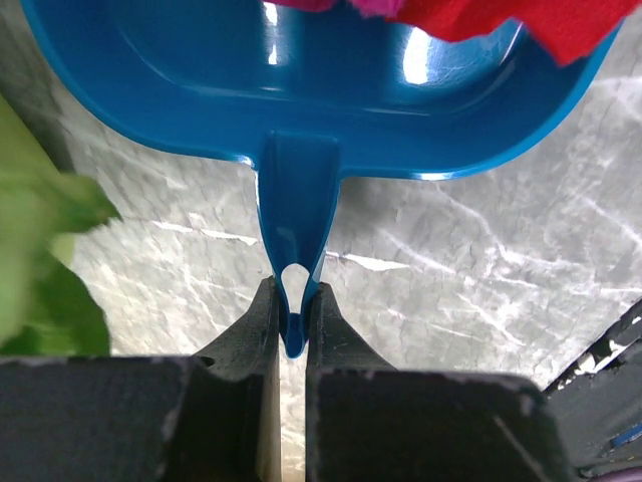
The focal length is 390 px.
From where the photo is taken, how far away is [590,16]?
6.3 centimetres

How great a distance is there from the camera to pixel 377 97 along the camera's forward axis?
4.29 inches

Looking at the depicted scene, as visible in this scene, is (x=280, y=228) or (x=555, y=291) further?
(x=555, y=291)

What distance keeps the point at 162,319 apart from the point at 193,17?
16.1cm

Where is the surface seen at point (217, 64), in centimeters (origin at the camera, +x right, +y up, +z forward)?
(-2.8, 4.8, 10.6)

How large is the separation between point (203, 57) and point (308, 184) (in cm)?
4.5

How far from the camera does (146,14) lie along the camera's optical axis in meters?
0.10

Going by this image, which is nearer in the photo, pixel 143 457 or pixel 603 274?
pixel 143 457

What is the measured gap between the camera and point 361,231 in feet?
0.52

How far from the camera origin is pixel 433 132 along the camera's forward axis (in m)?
0.10

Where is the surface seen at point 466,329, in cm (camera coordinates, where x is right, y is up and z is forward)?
(7.3, -4.3, 19.3)

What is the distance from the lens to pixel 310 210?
0.352ft

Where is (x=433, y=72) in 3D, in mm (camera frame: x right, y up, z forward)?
(30, 45, 103)

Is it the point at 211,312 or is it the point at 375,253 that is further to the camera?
the point at 211,312

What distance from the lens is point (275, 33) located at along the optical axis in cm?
10.1

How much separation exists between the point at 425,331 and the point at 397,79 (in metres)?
0.13

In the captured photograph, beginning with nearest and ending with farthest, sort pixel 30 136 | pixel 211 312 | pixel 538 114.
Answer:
pixel 538 114
pixel 30 136
pixel 211 312

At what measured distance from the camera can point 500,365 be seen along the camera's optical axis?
20.9 centimetres

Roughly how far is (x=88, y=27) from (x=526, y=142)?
0.10 metres

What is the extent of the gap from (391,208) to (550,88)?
7.1 cm

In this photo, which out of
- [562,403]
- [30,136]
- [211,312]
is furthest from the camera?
[562,403]

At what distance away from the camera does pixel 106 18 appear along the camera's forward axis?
9.6cm

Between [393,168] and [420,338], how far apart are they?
5.07 inches
